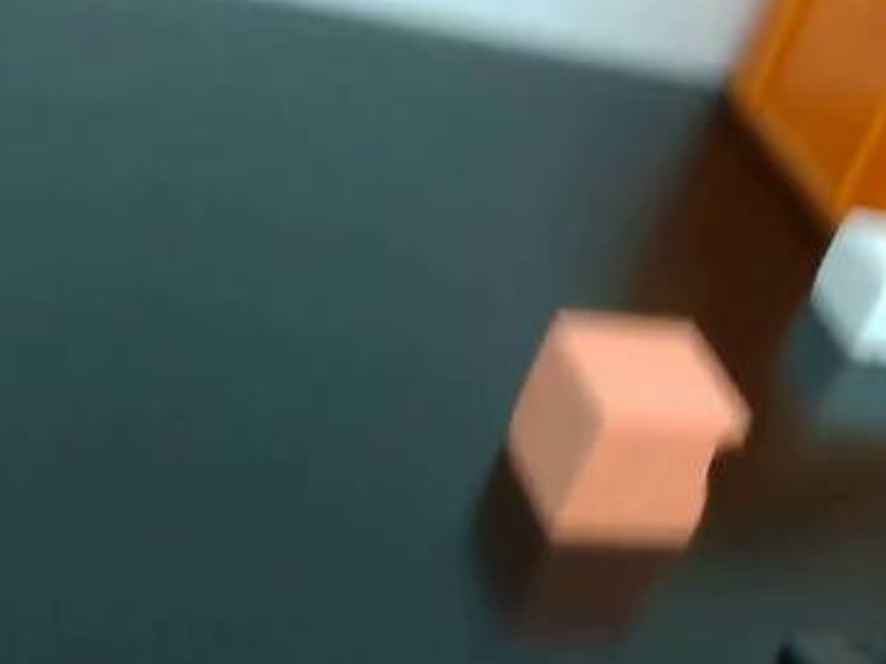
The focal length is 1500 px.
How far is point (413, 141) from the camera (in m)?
0.508
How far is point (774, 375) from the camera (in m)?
0.440
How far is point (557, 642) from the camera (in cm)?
32.3
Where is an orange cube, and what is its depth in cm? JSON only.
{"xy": [620, 425], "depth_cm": 33.3}
